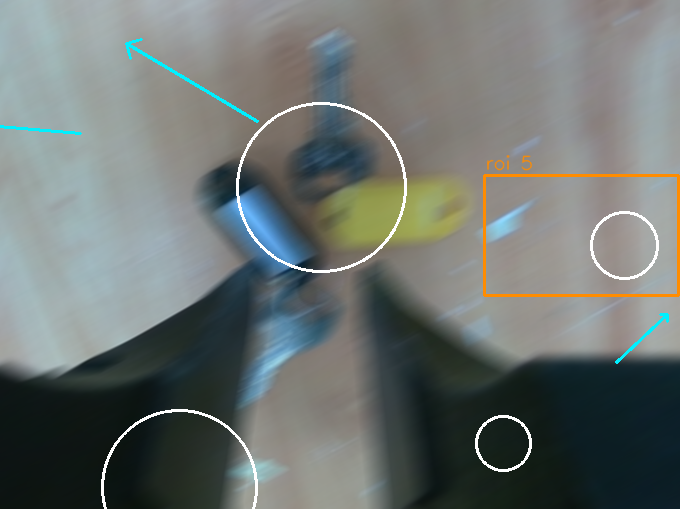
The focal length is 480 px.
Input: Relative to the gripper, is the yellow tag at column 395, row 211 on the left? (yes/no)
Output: no
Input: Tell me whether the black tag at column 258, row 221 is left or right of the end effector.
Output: left
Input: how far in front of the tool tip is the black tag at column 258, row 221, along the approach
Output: 1.9 cm
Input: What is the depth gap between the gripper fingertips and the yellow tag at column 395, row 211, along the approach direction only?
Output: 2.5 cm
